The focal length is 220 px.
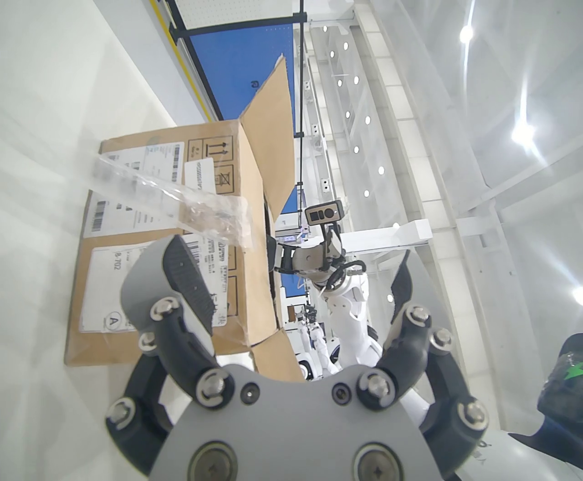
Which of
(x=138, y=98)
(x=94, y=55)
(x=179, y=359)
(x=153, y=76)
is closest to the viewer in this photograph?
(x=179, y=359)

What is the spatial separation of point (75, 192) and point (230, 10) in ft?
7.76

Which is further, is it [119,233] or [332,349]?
[332,349]

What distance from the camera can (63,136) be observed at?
19.2 cm

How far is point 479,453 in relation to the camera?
0.33 m

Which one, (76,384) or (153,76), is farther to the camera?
(153,76)

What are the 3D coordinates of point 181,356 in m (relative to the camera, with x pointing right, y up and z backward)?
(-0.037, -0.037, -0.067)

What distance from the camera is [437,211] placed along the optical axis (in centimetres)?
624.1

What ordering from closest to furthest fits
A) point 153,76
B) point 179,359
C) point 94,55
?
point 179,359, point 94,55, point 153,76

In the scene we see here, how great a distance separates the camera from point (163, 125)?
0.38m

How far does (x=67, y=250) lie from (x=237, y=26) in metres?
2.45

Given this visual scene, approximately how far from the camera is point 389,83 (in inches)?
255.54

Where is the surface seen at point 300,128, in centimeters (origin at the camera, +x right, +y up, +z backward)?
(3.7, 154.0, -296.3)

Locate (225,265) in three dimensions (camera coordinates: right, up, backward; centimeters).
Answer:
(-6.7, -2.3, -20.0)

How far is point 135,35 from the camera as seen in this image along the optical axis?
49.42 inches

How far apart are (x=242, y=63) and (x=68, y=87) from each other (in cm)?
245.2

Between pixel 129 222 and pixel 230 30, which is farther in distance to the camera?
pixel 230 30

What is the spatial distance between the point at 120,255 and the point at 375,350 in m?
0.44

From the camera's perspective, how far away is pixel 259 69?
2.12 metres

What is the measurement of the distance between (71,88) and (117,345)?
25.8cm

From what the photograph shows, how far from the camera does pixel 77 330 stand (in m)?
0.18

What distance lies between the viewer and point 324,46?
8.59 m

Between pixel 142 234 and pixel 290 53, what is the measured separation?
2.55 m
